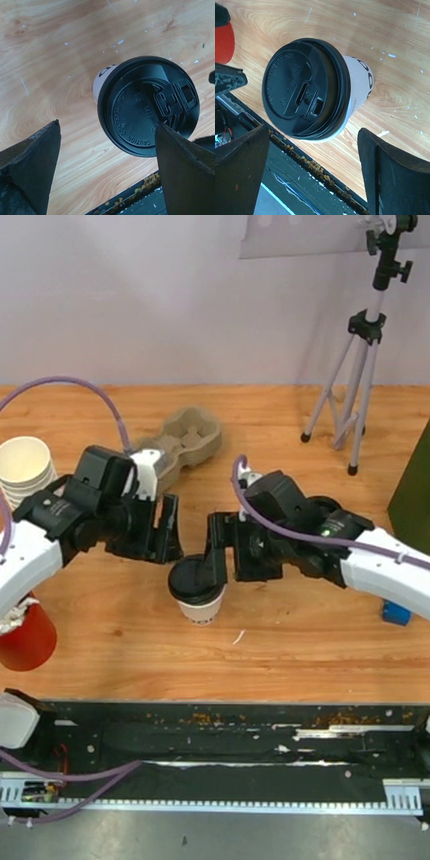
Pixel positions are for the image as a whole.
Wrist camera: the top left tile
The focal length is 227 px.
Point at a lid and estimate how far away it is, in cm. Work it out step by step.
Location: (140, 105)
Edges: (100, 123), (195, 89)
Size in the image = sqrt((195 - 100)**2 + (123 - 89)**2) = 101 px
True size ~ 8.5 cm
Depth = focal length * true size / size in the image = 227 * 8.5 / 101 = 19.1 cm
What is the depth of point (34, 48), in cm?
26.1
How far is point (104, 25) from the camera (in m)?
0.281
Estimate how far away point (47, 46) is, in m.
0.266
